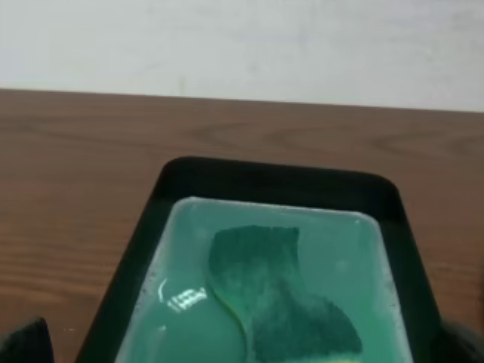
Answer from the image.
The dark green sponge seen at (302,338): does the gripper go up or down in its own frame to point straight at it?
Down
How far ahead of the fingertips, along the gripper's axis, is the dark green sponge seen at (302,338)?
12.2 centimetres
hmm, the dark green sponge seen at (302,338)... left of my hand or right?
Right
